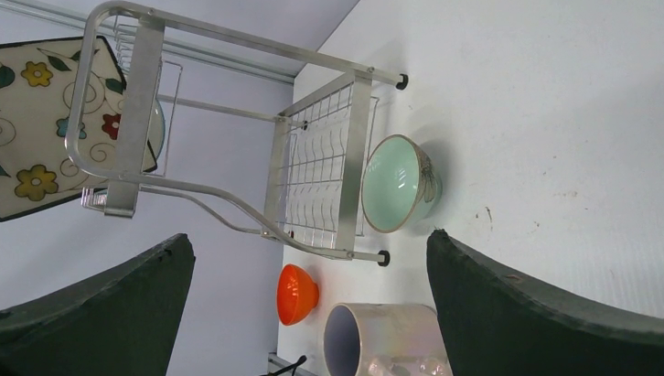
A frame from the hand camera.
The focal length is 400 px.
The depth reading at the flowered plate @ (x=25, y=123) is 18.7 inches.
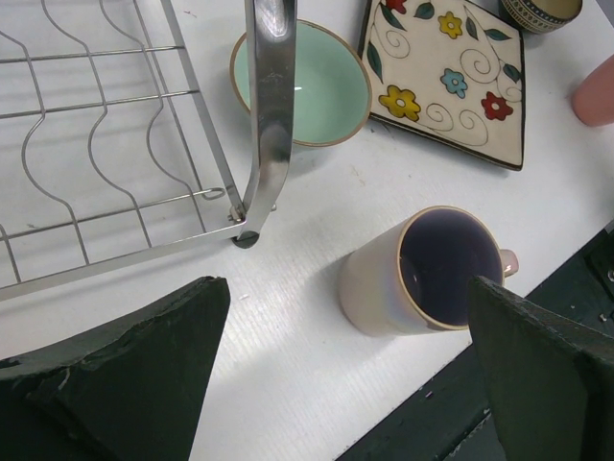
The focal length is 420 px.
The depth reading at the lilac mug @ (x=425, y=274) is 14.2 inches.
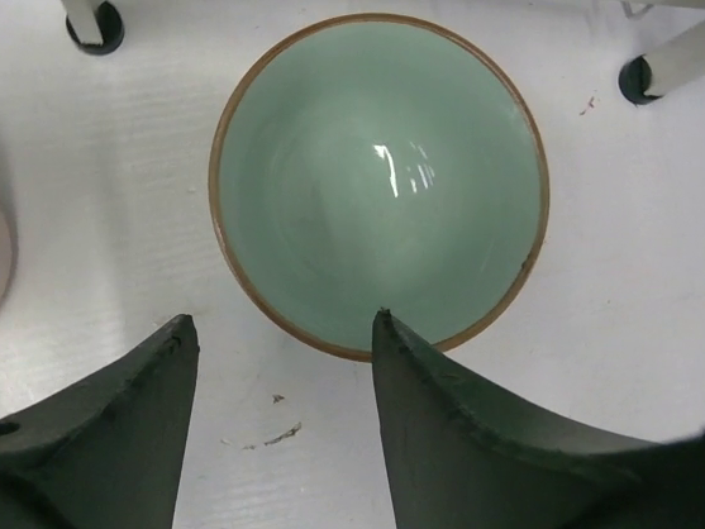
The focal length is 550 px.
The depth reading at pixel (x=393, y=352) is 4.7 inches.
